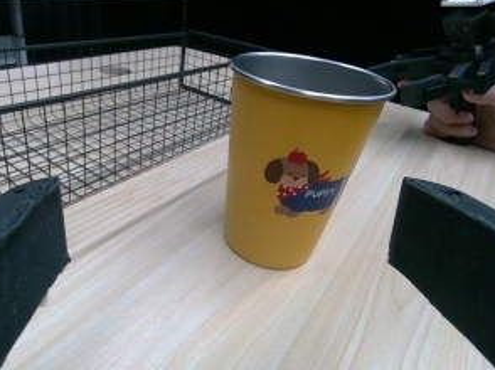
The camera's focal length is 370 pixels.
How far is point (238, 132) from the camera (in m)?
0.19
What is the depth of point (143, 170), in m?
0.31
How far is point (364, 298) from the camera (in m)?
0.21
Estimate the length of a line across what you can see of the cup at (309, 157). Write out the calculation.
Actual size ≈ 12.4 cm
Edges: (306, 259), (313, 57)
Size in the image = √((313 - 306)² + (259 - 57)²) = 202 px
